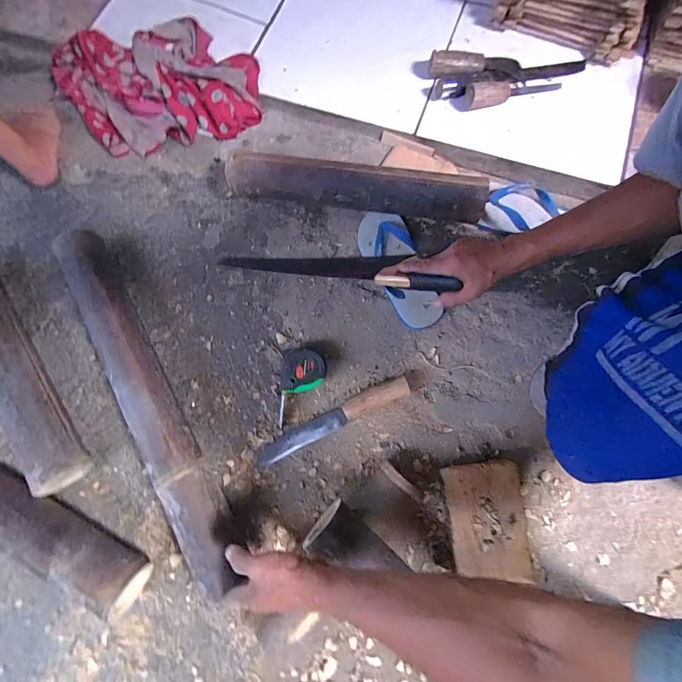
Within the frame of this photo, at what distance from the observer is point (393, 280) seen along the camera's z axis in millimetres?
555

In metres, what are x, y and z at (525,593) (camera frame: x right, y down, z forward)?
(0.149, 0.204, 0.272)

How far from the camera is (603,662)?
20.7cm

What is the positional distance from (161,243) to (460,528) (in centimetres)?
75.3

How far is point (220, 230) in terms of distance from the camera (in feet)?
2.29

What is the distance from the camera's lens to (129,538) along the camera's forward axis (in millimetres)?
550

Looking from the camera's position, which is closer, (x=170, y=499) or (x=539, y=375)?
(x=170, y=499)

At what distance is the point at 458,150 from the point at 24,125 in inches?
34.02

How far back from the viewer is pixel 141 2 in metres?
0.75

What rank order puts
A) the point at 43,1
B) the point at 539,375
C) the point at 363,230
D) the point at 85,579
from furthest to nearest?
the point at 43,1
the point at 363,230
the point at 539,375
the point at 85,579

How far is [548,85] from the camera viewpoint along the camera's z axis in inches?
27.14

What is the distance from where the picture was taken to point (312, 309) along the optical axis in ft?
2.15

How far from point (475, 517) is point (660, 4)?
98.2 cm

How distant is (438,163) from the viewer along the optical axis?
2.297 ft

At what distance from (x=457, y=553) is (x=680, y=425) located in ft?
1.33

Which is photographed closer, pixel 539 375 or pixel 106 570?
pixel 106 570

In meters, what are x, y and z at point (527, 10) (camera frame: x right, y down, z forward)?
(0.383, -0.680, 0.695)

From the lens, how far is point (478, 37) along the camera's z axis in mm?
744

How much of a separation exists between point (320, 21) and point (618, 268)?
0.81m

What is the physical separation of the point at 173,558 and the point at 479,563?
1.561 feet

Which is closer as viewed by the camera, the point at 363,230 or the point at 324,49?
the point at 363,230

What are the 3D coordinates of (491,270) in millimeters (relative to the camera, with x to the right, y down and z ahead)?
(222, -105, 498)

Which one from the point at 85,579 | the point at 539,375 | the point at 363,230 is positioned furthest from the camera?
the point at 363,230
